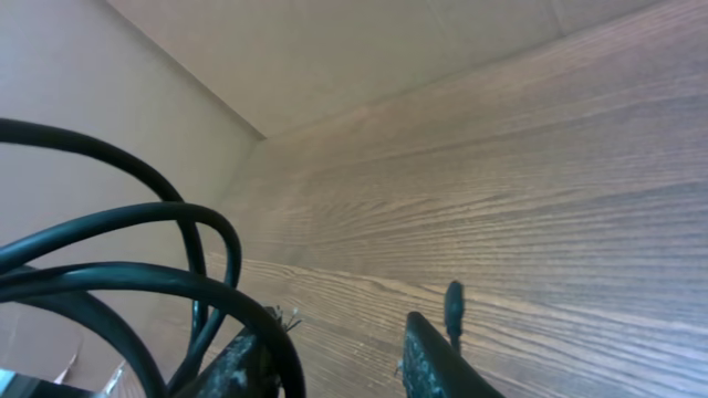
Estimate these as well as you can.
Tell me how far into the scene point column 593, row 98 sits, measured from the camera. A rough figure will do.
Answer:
0.40 m
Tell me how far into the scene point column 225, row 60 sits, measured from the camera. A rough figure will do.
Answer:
0.83 m
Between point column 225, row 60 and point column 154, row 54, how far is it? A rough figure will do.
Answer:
0.24 m
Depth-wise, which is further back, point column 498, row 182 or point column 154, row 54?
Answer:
point column 154, row 54
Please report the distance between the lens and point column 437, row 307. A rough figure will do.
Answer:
0.38 m
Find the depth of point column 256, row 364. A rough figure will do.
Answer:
0.07 m
